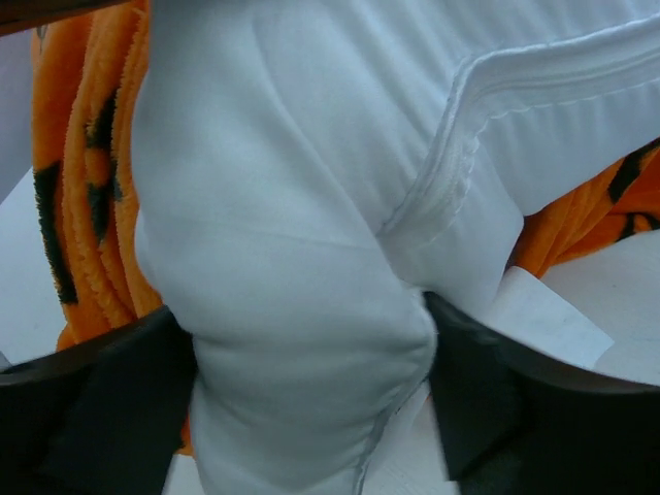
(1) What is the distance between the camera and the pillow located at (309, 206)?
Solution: 3.8 in
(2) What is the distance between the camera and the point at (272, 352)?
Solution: 4.0 in
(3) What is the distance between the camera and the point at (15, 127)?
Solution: 22.4 in
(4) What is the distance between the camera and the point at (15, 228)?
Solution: 20.7 in
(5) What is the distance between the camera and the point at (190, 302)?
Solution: 3.9 in
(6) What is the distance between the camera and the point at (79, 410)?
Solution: 2.9 in
